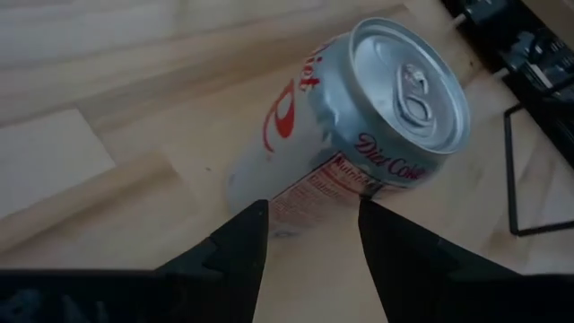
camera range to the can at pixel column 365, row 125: 9 centimeters
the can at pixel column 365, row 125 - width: 5 centimeters
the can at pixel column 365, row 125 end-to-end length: 13 centimeters
